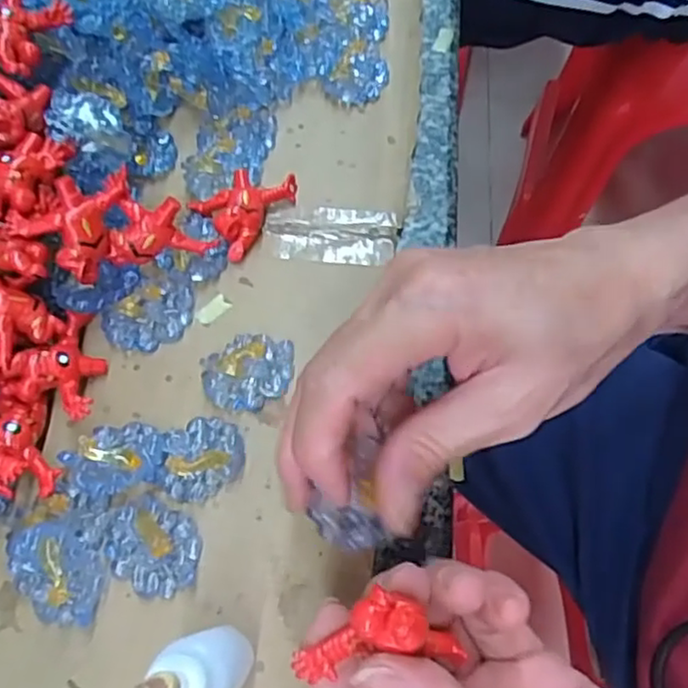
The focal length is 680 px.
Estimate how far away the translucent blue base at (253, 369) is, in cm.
27.9
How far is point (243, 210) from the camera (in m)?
0.30
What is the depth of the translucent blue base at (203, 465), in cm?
26.2
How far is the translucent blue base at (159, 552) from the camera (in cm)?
24.9
